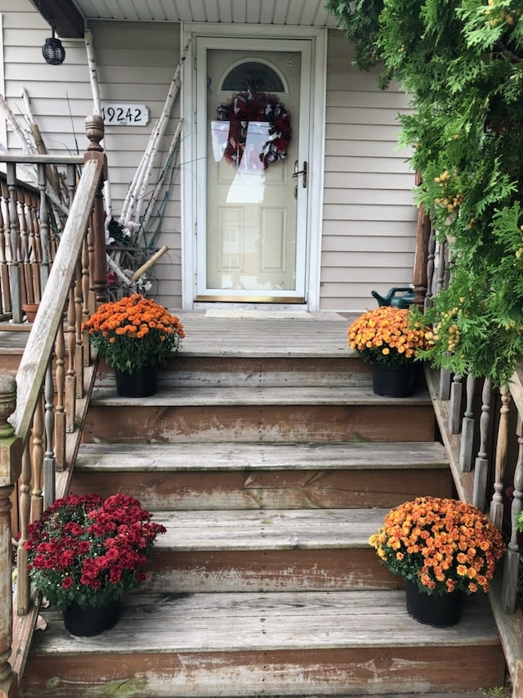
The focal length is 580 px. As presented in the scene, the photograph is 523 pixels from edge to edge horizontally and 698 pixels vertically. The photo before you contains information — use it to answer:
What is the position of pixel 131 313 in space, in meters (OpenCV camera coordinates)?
(-0.55, -0.15, 2.46)

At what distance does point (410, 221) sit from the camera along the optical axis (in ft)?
14.7

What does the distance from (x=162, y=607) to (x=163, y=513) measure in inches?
15.2

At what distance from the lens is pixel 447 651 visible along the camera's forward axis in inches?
70.1

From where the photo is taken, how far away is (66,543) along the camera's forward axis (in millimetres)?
1705

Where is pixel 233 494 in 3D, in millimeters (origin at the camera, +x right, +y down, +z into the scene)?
(-110, 566, 2254)

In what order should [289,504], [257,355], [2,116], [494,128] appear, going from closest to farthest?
1. [494,128]
2. [289,504]
3. [257,355]
4. [2,116]

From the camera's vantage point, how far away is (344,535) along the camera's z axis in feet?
6.68

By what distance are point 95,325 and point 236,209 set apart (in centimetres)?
233

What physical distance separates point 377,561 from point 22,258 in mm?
2709

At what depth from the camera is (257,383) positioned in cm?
273

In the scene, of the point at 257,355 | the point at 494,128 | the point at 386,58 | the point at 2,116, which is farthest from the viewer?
the point at 2,116

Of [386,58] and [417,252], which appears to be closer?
[386,58]

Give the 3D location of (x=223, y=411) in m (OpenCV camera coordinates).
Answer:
(-0.16, 0.26, 2.47)

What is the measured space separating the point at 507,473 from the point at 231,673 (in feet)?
5.60

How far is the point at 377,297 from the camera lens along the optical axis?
324 cm

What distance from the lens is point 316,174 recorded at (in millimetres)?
4363

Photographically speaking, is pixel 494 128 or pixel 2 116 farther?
pixel 2 116

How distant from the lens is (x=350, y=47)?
4.24 metres

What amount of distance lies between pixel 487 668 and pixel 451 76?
5.65 ft

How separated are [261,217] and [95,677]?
11.4 feet

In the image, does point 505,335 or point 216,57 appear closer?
point 505,335

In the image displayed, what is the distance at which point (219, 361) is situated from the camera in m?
2.74
